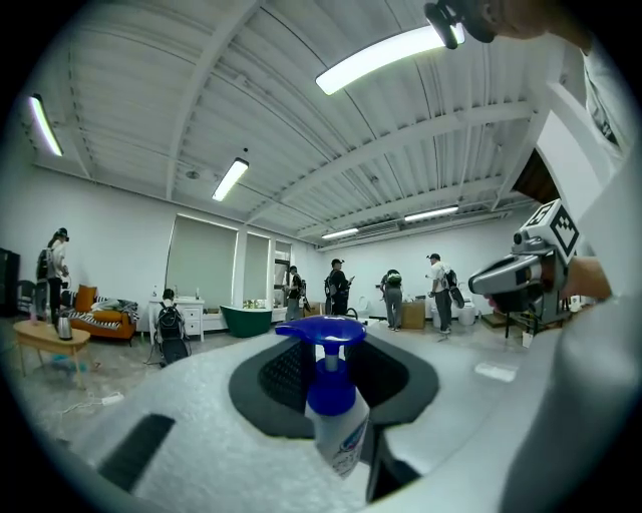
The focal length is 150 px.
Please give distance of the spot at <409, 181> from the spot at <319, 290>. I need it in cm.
About 459.3 centimetres.
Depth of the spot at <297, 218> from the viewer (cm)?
About 410.1 centimetres.
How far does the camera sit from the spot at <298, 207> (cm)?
About 350.0 centimetres.
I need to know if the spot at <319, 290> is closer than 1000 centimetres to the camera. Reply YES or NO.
YES.
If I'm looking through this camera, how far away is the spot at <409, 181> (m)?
About 2.490 metres.
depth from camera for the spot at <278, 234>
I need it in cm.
About 480.7 centimetres.
